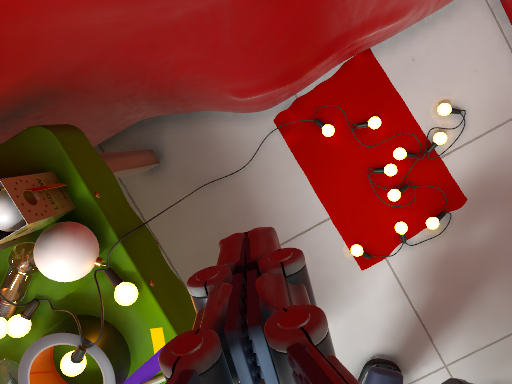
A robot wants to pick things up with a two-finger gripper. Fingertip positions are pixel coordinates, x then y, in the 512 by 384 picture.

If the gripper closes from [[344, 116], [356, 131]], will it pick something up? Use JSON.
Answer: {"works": false, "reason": "slips"}

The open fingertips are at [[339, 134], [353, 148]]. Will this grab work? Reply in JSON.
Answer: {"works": false, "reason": "misses"}

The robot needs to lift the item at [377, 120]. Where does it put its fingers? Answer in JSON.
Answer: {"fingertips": [[365, 115], [376, 132]]}

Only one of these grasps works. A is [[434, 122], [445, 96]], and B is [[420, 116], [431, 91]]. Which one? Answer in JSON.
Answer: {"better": "A", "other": "misses"}

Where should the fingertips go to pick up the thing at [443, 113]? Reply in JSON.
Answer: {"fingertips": [[442, 120], [449, 101]]}

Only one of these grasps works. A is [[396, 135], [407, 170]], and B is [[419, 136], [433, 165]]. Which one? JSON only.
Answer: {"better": "A", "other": "slips"}

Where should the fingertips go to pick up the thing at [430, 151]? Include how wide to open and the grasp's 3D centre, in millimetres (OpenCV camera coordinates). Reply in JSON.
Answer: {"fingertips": [[406, 172], [411, 144]], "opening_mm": 57, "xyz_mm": [304, -67, 843]}

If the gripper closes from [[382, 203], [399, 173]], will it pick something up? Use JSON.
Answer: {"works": true}

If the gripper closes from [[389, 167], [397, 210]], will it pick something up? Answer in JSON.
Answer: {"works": false, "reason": "finger_hits_object"}

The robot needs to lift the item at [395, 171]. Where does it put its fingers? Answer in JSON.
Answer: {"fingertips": [[379, 162], [399, 201]]}

